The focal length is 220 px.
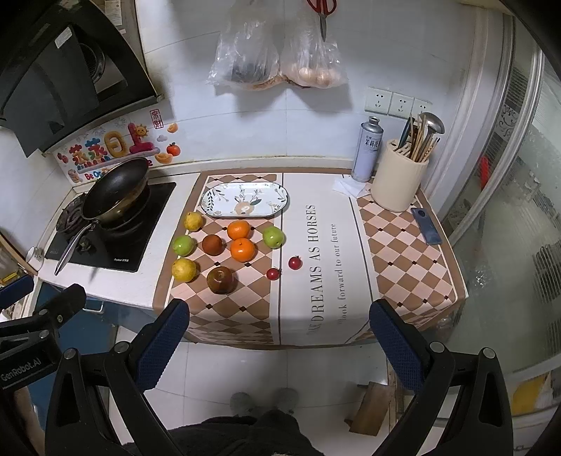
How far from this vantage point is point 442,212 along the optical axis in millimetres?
752

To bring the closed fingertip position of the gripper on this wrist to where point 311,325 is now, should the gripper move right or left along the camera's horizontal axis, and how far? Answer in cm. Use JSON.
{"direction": "right", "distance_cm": 7.5}

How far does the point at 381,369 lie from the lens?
100.2 cm

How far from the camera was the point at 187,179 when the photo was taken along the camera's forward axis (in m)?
0.793

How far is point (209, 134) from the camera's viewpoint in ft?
2.300

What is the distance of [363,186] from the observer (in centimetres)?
73.3

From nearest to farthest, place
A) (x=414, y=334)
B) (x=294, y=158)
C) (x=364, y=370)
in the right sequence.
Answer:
(x=414, y=334)
(x=294, y=158)
(x=364, y=370)

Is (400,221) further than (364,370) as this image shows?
No

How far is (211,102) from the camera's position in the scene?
597mm

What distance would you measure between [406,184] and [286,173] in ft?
1.408

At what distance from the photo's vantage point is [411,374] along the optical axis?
2.39 inches

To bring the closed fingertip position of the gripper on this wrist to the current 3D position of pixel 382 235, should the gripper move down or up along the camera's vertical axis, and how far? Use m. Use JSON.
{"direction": "up", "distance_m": 0.046}

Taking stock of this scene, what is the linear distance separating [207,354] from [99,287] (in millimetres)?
798

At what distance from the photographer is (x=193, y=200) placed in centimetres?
71.5

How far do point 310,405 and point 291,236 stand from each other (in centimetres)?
96.1

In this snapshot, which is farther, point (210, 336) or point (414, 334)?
point (210, 336)

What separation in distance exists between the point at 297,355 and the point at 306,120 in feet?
3.743

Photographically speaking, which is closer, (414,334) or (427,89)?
(414,334)

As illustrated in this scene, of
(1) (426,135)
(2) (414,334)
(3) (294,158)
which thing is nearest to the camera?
(2) (414,334)

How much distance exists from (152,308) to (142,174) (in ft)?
1.579

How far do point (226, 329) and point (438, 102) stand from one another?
1.043 meters

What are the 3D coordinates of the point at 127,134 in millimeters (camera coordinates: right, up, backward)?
(-620, 422, -646)

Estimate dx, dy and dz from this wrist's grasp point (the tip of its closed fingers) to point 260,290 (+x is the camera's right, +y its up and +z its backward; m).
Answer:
(-0.047, -0.089, -0.384)

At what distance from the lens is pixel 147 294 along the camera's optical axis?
0.502 m

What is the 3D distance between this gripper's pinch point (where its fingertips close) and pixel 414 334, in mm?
80

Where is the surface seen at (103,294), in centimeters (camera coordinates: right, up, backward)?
(-54.9, -17.5, -49.4)

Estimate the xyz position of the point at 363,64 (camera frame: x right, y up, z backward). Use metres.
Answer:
(0.259, 0.537, -0.469)
